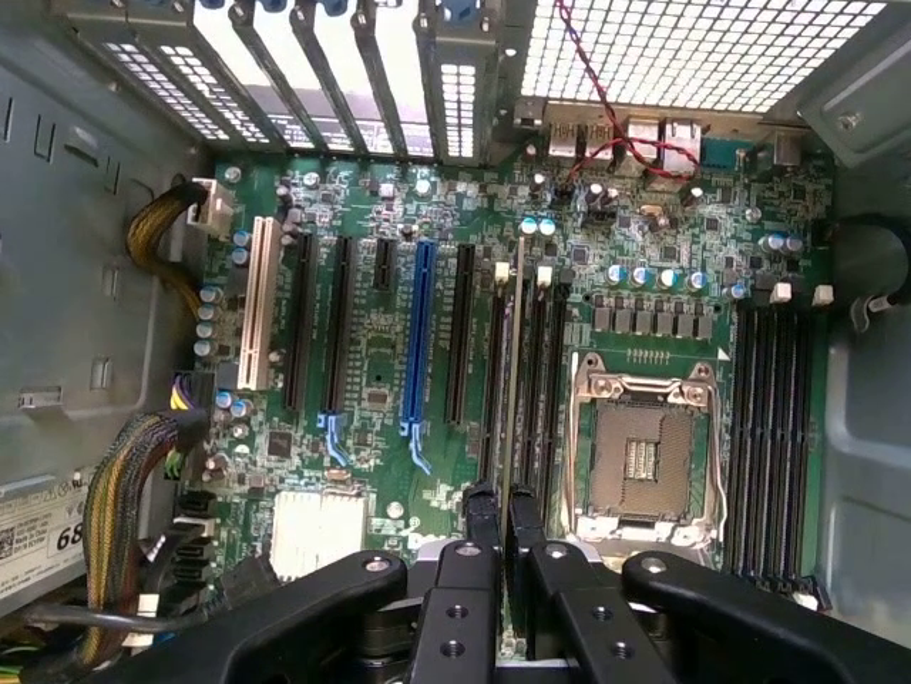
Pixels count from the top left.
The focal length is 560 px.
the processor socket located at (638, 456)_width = 3.0 inches
